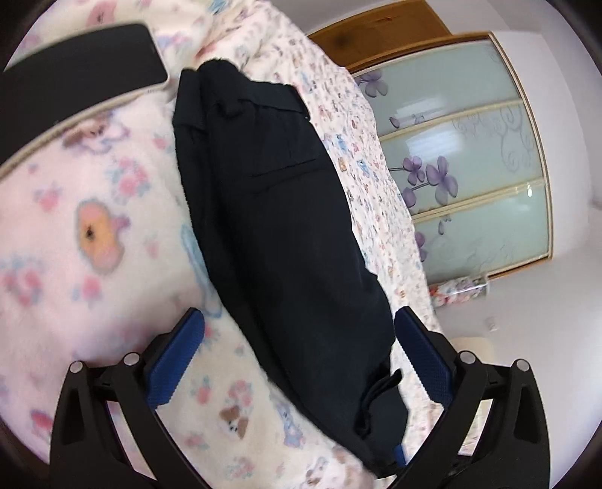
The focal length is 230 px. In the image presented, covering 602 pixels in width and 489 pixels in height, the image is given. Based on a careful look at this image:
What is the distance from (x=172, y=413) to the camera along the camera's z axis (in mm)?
70

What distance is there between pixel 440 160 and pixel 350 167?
1.92 metres

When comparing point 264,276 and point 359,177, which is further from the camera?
point 359,177

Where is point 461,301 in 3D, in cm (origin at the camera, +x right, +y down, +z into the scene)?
(163.3, 57.7, 188.6)

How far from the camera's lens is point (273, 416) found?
0.417 ft

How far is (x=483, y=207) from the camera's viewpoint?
1747mm

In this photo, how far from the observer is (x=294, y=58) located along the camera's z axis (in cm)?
32.2

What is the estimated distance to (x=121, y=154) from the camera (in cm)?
7.7

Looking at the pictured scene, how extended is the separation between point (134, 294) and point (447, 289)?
8.045 ft

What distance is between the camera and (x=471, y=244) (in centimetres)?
193.1

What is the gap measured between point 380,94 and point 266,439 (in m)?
2.44

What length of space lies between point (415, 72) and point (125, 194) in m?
2.49

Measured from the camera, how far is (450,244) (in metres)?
2.03

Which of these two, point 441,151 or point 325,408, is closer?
point 325,408

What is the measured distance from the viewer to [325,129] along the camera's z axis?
39.1cm

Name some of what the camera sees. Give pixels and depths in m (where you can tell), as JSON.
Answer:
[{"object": "bedspread", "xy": [94, 233]}, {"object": "black pants", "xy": [285, 210], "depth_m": 0.173}, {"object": "black phone", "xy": [75, 71]}]

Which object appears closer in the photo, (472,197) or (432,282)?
(472,197)

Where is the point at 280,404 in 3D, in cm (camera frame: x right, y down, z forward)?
(-1.5, 12.3, 14.6)
